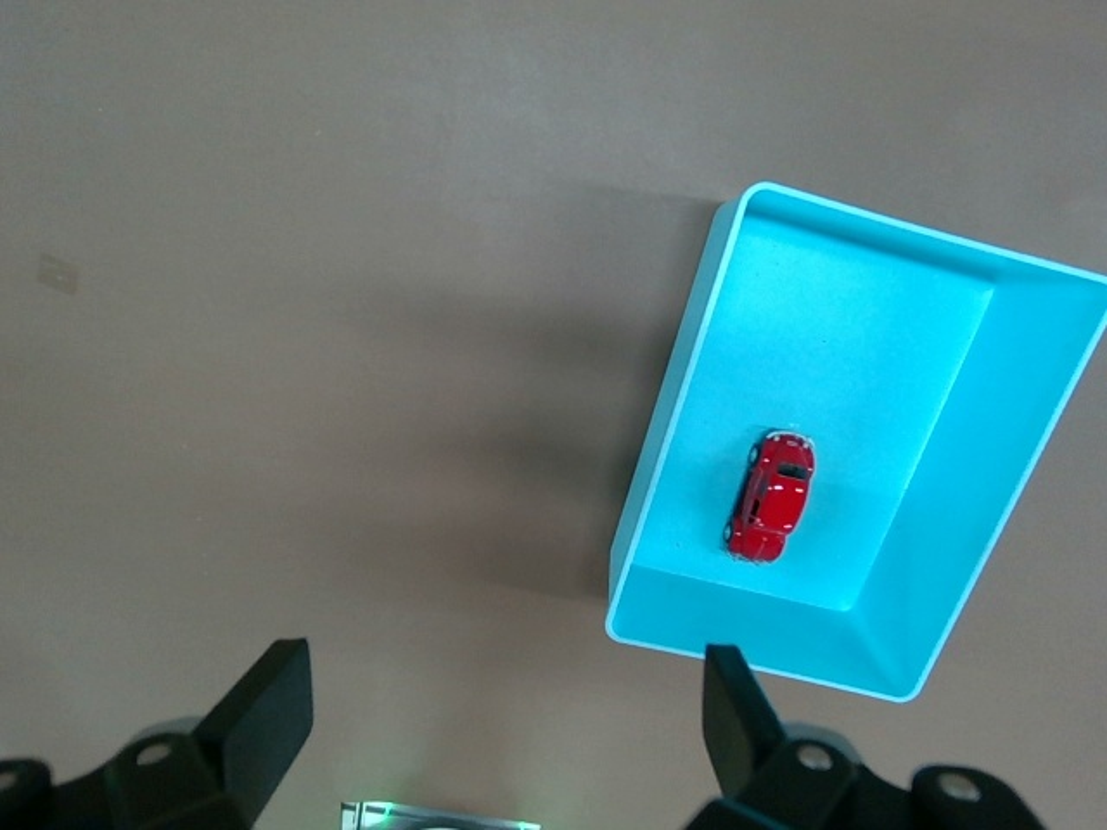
1. Suppose the picture is rotated 270 degrees counterclockwise. Is the toy then in the bottom or top half?
bottom
2. Say the toy is blown rightward. Does it drift toward the edge or the middle of the image?
the edge
3. Which way should the camera pan to bring the blue box near (924, 353) to the centre of the view, right or left?
right
